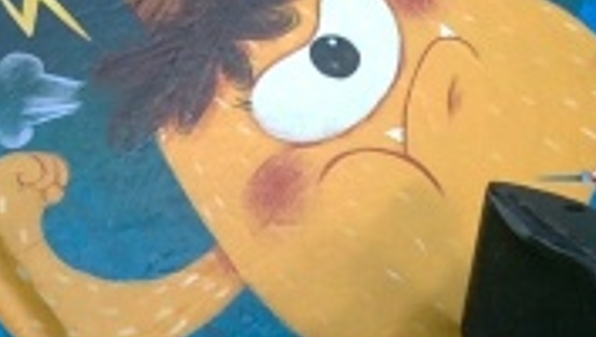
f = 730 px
- which one closer to camera, point (58,197) or point (277,92)? Reply in plain English.
- Measured from the camera, the closer of point (58,197) and point (277,92) is point (58,197).
- Quick one: depth of point (412,109) (cm)? Reply in plain English.
- The z-distance from the camera to point (412,109) is 12.5cm.
- How far is point (133,15) from where the picture was taken (cm)? Reply in plain English.
- The z-distance from the camera to point (133,15) is 11.8cm.
- Determine the additional camera distance of the book at pixel (321,89) over point (318,325). I need it in cm. Reply in plain English.
- The book at pixel (321,89) is more remote from the camera than point (318,325) by 2.2cm.
